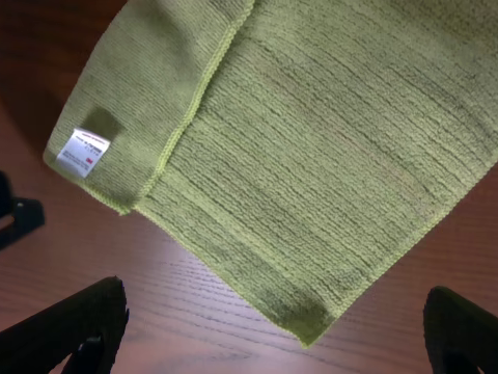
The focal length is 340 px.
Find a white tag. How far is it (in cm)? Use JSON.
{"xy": [86, 145], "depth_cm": 21.3}
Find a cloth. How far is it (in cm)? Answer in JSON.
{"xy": [308, 119], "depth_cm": 20.4}
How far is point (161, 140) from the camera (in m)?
0.22
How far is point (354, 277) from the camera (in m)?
0.22
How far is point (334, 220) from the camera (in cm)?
21.5
